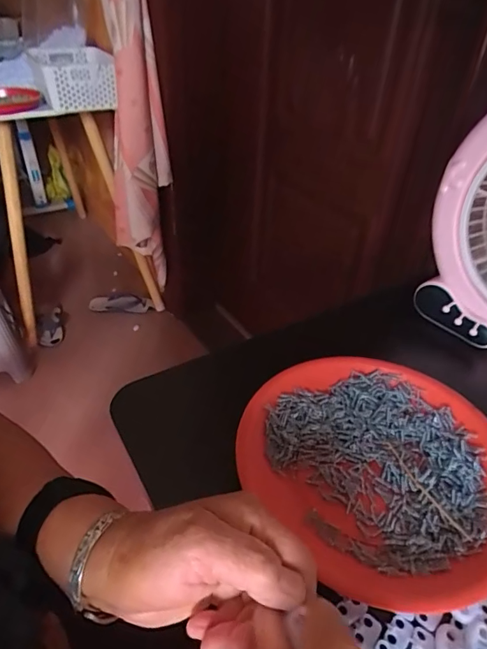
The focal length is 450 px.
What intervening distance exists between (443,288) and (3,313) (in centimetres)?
122.4

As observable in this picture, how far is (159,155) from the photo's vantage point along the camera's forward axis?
121.5 cm

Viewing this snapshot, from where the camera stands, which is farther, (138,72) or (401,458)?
(138,72)

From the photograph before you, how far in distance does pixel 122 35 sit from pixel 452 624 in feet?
3.972

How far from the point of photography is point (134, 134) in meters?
1.166

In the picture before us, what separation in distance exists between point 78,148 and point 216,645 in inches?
93.79

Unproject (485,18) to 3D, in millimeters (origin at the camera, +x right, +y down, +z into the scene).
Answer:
(243, -307, 450)

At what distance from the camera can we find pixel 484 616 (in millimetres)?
259

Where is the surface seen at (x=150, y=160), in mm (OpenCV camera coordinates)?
(-253, -447, 1225)

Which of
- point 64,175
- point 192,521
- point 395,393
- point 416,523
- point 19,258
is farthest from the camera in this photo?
point 64,175

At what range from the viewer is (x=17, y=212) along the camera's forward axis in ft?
4.297

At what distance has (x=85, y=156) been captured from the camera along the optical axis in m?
2.223

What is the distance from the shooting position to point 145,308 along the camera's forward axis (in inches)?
67.28

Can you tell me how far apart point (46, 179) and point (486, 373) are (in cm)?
239.5

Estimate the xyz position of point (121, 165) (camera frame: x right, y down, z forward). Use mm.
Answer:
(-341, -445, 1254)

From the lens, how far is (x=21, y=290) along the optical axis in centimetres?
141.3

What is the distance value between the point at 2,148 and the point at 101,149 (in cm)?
26.7

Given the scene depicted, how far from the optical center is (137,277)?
226.4 cm

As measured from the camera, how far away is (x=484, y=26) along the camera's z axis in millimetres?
445

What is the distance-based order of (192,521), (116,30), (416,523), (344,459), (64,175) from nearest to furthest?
(192,521), (416,523), (344,459), (116,30), (64,175)

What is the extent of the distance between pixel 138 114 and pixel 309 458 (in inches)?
42.15

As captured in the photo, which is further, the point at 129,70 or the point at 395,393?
the point at 129,70

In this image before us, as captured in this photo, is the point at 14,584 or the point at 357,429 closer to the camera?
the point at 14,584
